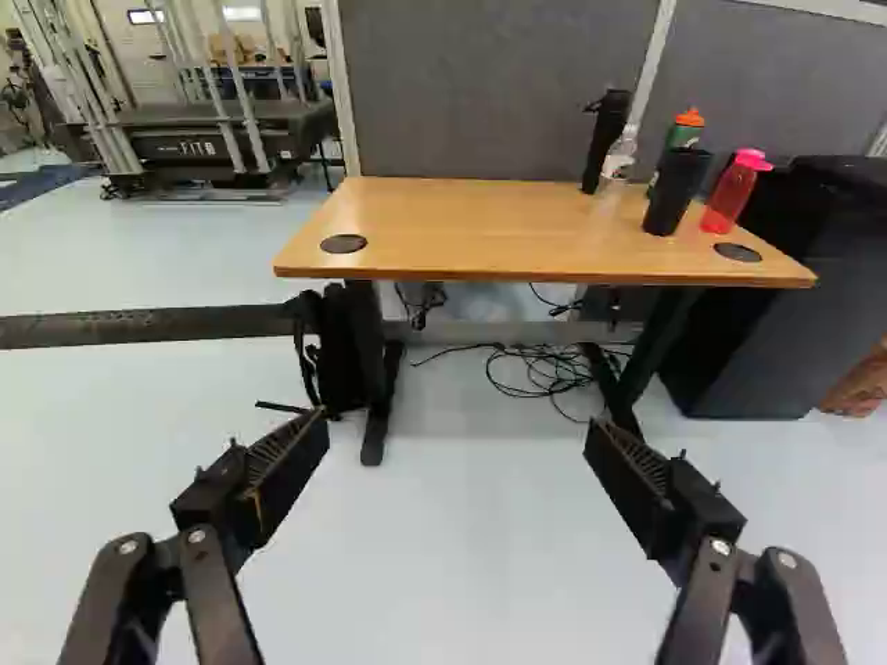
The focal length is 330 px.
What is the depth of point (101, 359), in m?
1.39
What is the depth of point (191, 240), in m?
2.23
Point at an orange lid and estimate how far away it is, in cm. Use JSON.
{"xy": [690, 118], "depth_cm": 80.0}
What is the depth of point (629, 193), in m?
0.96
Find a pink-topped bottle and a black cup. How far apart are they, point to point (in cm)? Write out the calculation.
Pink-topped bottle: pixel (735, 187), depth ≈ 69.8 cm
Black cup: pixel (682, 169), depth ≈ 64.6 cm
Difference in the image plane ≈ 15.3 cm
Depth difference = 69.8 - 64.6 = 5.2 cm
Straight-line distance = √(difference in the image plane² + depth difference²) = √(15.3² + 5.2²) = 16.2 cm
